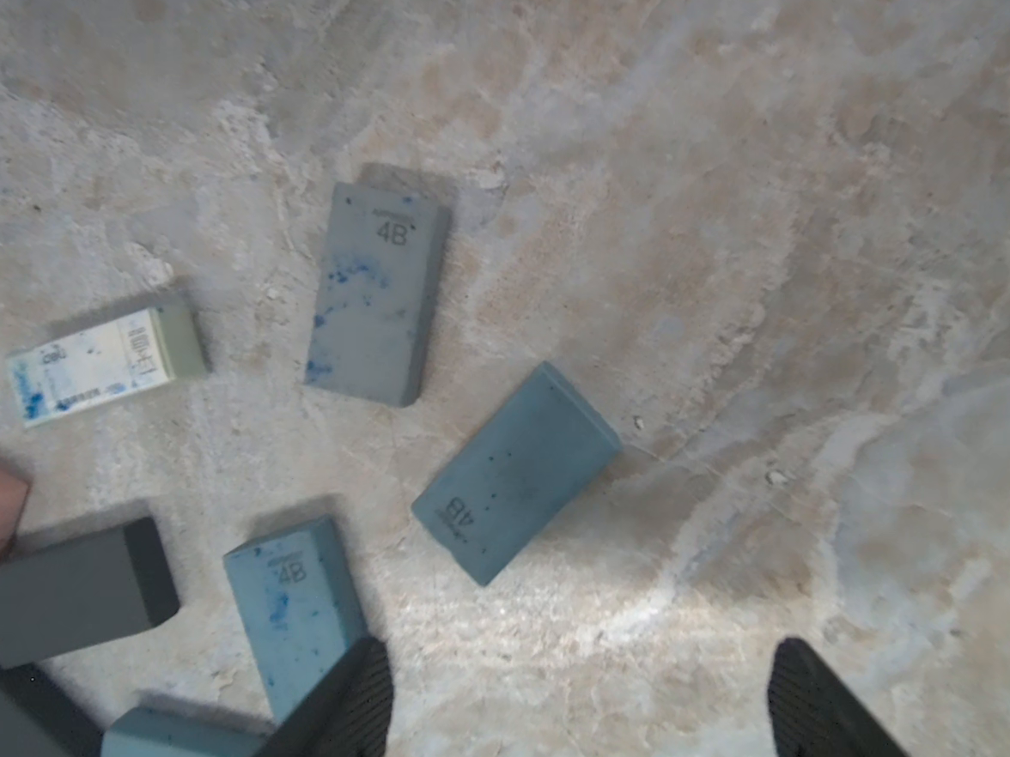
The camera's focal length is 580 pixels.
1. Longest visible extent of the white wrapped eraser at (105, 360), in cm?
I'd put the white wrapped eraser at (105, 360) at 4.5 centimetres.
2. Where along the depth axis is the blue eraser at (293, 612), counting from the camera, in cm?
13.7 centimetres from the camera.
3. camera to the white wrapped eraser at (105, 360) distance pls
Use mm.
Its depth is about 135 millimetres.
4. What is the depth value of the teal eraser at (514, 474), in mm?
Maybe 130 millimetres.
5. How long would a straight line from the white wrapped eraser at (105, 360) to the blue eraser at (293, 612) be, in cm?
Looks like 7.0 centimetres.
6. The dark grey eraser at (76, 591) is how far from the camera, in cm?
It's 14.3 centimetres away.
